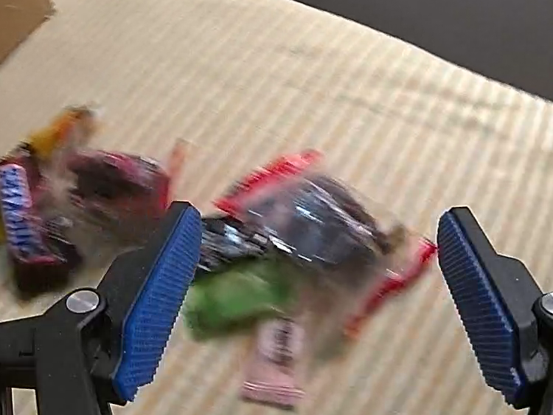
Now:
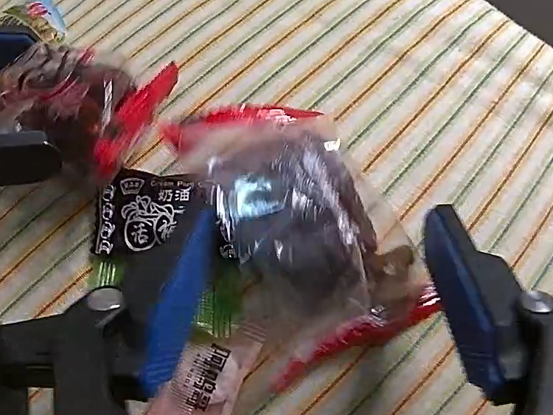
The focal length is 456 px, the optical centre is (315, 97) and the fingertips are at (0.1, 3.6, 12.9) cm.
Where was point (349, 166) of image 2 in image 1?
[342, 182]
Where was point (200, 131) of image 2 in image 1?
[244, 193]
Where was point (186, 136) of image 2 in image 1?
[234, 199]
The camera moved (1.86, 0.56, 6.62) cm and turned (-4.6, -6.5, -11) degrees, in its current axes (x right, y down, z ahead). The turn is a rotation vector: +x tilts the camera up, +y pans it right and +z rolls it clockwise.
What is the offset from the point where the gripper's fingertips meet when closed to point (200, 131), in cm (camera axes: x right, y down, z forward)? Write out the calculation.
Match in image 1: (244, 193)
Lens distortion: small
Corrected for the turn = (244, 193) rotated by (4.6, 6.5, 11) degrees = (283, 145)
Disparity in x = 283 − 200 = 83 px
Pixels from centre = 283 − 315 = -32 px
Depth = (focal length × move right − pixels from centre × move ahead) / disparity = (456 × 1.86 − (-32) × 6.62) / 83 = (848.16 − (-211.84)) / 83 = 1060 / 83 = 12.8 cm
Right of the camera = (x − centre x) × depth / focal length = (200 − 315) × 12.8 / 456 = -3.2 cm
Down from the camera = (y − centre y) × depth / focal length = (131 − 97) × 12.8 / 456 = 1.0 cm
From the fingertips = (right, down, depth) − fingertips = (-3.2, 1.0, 12.8) − (0.1, 3.6, 12.9) = (-3.3, -2.6, -0.1) cm
Between the fingers? no
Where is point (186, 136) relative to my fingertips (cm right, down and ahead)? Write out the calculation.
Match in image 1: (234, 199)
Lens distortion: small
Corrected for the turn = (234, 199) rotated by (4.6, 6.5, 11) degrees = (273, 148)
Disparity in x = 273 − 186 = 87 px
Pixels from centre = 273 − 315 = -42 px
Depth = (focal length × move right − pixels from centre × move ahead) / disparity = (456 × 1.86 − (-42) × 6.62) / 87 = (848.16 − (-278.04)) / 87 = 1126.2 / 87 = 12.9 cm
Right of the camera = (x − centre x) × depth / focal length = (186 − 315) × 12.9 / 456 = -3.6 cm
Down from the camera = (y − centre y) × depth / focal length = (136 − 97) × 12.9 / 456 = 1.1 cm
From the fingertips = (right, down, depth) − fingertips = (-3.6, 1.1, 12.9) − (0.1, 3.6, 12.9) = (-3.7, -2.5, 0.0) cm
Between the fingers? no
